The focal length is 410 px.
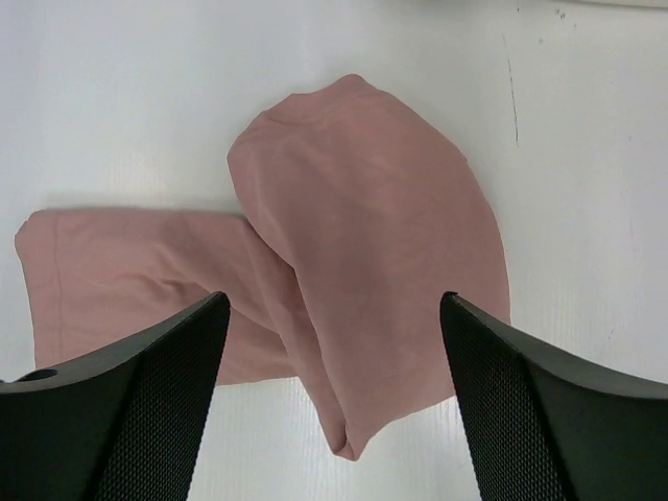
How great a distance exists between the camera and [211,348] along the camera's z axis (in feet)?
0.432

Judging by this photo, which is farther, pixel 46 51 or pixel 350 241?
pixel 46 51

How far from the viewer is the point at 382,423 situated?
256 mm

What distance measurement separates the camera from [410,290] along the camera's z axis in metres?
0.279

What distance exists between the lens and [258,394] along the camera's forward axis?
12.93 inches

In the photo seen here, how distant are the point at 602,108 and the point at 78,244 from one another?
446 mm

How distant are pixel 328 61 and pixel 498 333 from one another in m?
0.303

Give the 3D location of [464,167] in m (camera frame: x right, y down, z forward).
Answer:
(0.096, -0.065, 0.311)

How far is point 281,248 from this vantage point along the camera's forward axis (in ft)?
0.969

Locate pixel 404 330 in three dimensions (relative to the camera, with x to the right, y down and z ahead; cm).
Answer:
(4.3, 5.1, 26.9)

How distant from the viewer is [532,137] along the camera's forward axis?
324 mm

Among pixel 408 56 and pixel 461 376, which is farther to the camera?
pixel 408 56

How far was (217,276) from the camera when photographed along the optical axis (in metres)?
0.319

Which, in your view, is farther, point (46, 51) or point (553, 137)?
point (46, 51)

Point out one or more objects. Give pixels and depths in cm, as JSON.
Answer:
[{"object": "dusty-pink t-shirt", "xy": [365, 209], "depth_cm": 29.5}]

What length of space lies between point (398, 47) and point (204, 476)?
38.6 centimetres

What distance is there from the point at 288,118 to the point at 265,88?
0.043m

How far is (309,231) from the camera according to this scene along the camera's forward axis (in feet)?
0.942
